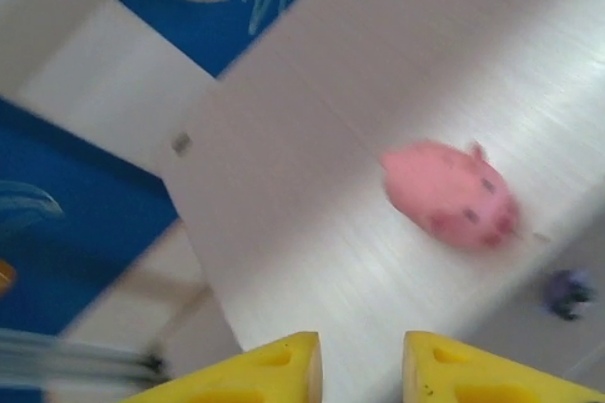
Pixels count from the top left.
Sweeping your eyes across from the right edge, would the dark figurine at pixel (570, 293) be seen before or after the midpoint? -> before
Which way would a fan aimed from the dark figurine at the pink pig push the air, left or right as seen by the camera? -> left
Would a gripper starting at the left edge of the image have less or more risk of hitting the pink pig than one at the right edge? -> less
